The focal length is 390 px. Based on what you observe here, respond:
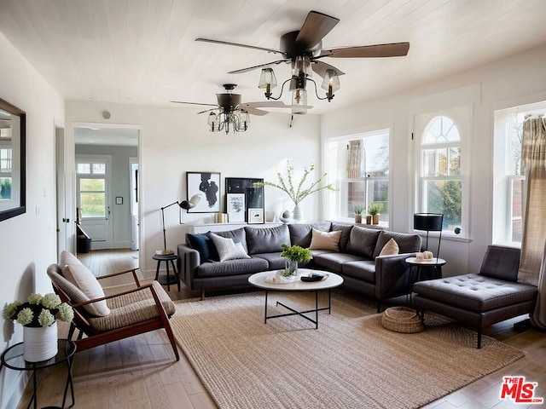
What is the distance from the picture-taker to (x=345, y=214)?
22.3 feet

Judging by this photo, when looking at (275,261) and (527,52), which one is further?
(275,261)

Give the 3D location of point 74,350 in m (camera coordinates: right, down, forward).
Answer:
(-1.32, 0.97, 2.60)

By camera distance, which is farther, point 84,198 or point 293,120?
point 84,198

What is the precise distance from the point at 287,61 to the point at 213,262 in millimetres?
2876

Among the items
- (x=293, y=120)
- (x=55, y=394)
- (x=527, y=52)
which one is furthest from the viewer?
(x=293, y=120)

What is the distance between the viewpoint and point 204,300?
16.0 ft

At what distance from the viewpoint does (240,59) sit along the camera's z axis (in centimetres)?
385

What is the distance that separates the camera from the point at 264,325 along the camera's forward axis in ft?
13.0

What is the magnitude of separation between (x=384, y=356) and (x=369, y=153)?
12.2ft

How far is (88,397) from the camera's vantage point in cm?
264

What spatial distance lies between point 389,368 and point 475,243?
7.17 ft

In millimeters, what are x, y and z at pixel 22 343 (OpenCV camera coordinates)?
(-1702, 948, 2662)

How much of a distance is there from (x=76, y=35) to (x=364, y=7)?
2.30m

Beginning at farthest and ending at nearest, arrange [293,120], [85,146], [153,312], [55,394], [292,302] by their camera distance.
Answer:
[85,146]
[293,120]
[292,302]
[153,312]
[55,394]

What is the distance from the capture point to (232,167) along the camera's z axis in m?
6.55

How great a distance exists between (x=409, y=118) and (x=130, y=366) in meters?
4.39

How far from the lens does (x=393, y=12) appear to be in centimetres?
286

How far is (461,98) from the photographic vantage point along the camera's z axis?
4.54 metres

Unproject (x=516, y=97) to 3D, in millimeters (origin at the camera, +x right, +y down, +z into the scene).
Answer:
(2470, -1086, 3971)

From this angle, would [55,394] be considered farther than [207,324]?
No

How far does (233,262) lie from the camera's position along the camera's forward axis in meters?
5.00

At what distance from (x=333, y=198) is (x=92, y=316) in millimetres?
4764
